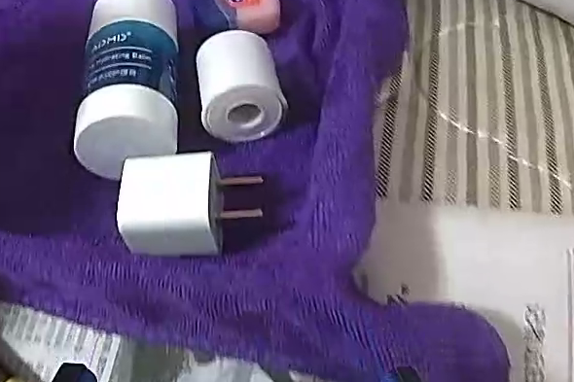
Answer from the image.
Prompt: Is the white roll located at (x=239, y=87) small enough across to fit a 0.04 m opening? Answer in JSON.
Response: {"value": true}

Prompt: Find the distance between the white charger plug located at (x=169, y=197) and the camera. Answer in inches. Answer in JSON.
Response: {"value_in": 7.0}

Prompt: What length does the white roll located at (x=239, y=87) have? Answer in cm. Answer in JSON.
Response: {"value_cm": 4.1}

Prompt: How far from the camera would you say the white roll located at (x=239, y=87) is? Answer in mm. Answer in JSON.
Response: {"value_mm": 195}

